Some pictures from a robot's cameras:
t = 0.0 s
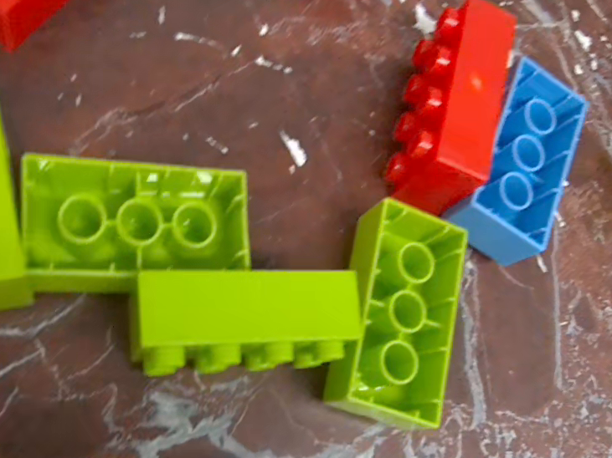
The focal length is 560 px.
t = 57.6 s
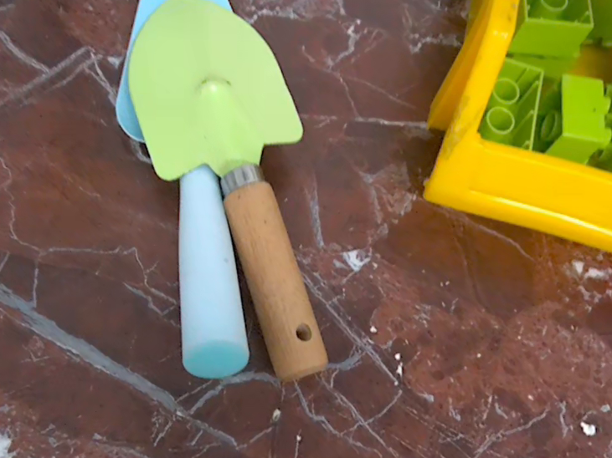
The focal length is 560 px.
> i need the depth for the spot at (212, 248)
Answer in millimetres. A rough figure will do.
Roughly 229 millimeters from the viewpoint.
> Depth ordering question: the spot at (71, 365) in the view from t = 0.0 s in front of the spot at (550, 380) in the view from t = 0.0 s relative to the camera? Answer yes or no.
Yes
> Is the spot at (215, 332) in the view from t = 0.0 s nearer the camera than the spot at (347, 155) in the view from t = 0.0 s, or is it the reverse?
Closer: the spot at (215, 332) in the view from t = 0.0 s
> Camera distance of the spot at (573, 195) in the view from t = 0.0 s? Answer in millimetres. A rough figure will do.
Around 258 millimeters.
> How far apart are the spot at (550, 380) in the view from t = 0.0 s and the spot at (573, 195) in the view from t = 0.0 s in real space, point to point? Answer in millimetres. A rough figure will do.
Just about 76 millimeters.
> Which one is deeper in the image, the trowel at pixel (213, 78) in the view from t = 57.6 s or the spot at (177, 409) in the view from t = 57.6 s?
The trowel at pixel (213, 78) in the view from t = 57.6 s is the more distant one.
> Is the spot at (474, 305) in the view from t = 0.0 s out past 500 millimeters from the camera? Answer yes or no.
No
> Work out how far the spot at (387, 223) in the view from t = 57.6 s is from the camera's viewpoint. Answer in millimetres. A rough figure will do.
Maybe 284 millimeters.
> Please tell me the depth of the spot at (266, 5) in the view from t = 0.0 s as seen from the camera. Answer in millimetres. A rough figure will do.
It's roughly 227 millimeters from the lens.
